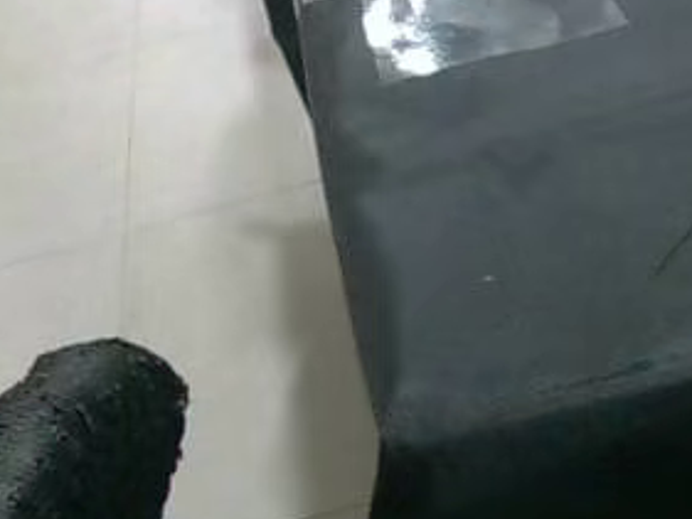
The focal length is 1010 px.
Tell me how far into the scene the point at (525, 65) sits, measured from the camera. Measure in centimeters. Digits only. 25.4
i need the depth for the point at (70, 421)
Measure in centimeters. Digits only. 8.0
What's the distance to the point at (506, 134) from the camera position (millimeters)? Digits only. 233
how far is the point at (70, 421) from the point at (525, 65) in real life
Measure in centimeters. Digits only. 19.6
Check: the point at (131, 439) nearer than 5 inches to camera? yes
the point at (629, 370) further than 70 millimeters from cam yes
